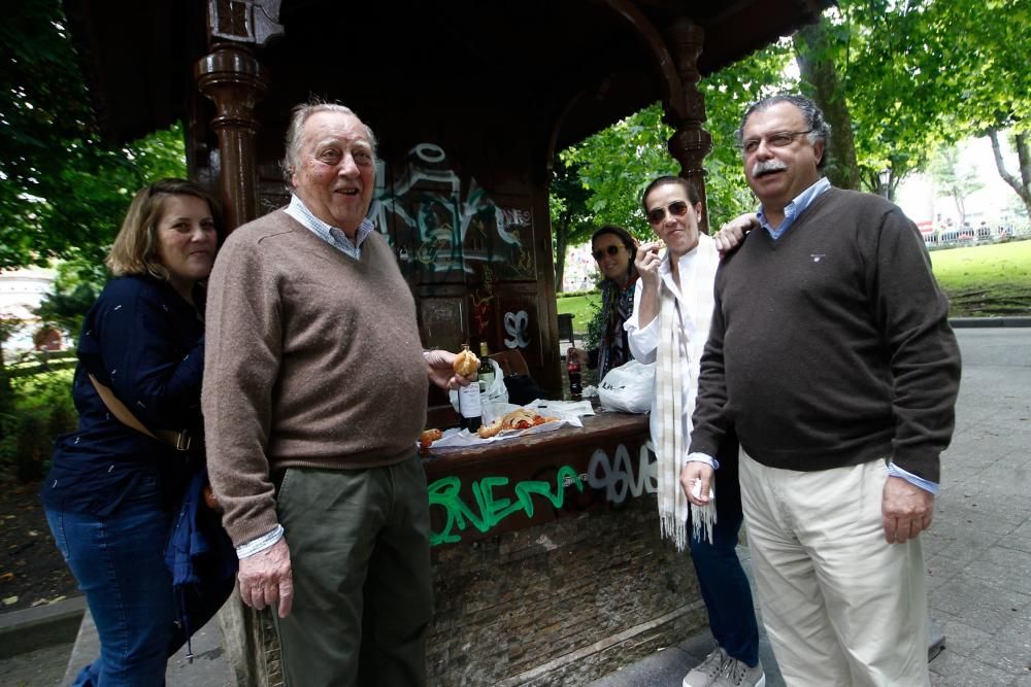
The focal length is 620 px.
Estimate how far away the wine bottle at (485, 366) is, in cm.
368.9
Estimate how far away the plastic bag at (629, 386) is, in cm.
318.6
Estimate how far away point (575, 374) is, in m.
4.18
